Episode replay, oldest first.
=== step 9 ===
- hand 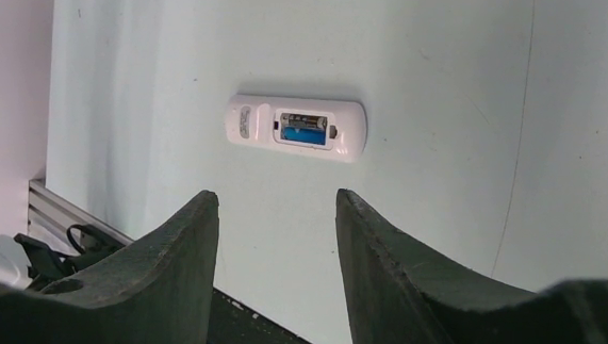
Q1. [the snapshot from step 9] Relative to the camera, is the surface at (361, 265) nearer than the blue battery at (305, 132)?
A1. yes

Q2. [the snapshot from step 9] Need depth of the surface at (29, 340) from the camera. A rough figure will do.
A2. 4 centimeters from the camera.

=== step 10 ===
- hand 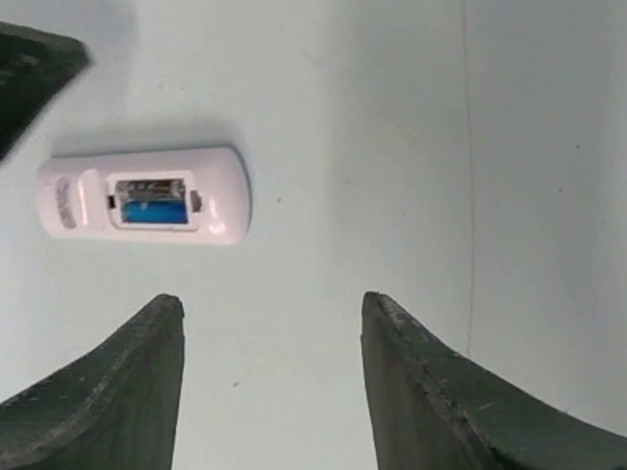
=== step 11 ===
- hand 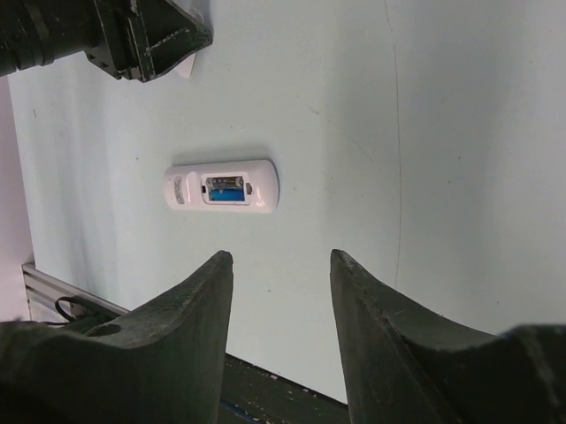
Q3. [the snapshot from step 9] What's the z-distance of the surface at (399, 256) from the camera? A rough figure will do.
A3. About 9 centimeters.

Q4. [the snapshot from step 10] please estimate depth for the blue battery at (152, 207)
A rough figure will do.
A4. 33 centimeters from the camera.

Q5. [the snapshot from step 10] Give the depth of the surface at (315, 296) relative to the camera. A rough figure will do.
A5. About 31 centimeters from the camera.

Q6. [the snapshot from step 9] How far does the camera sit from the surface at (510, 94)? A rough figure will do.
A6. Around 28 centimeters.

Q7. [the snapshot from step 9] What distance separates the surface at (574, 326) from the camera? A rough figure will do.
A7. It's about 4 centimeters away.

